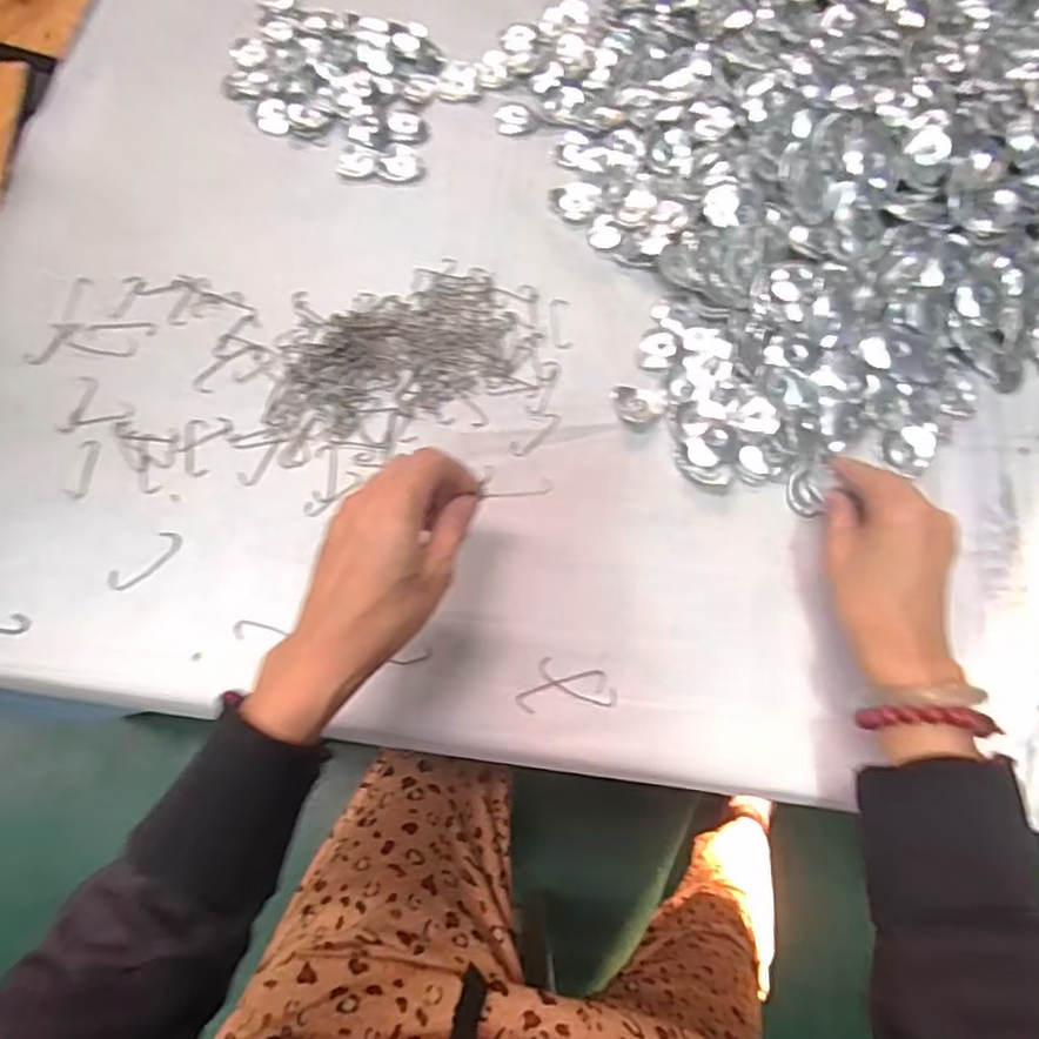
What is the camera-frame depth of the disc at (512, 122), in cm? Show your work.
Opposite edges: (495, 120), (535, 120)
Real span across the line of sight ≈ 3.4 cm
Apparent span = 535 - 495 = 40 px
Focal length ≈ 700 px
Depth = focal length * real span / apparent span = 700 * 3.4 / 40 = 59.5 cm
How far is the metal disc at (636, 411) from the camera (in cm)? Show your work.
Opposite edges: (613, 403), (668, 403)
Real span across the line of sight ≈ 3.8 cm
Apparent span = 668 - 613 = 55 px
Depth = focal length * real span / apparent span = 700 * 3.8 / 55 = 48.4 cm
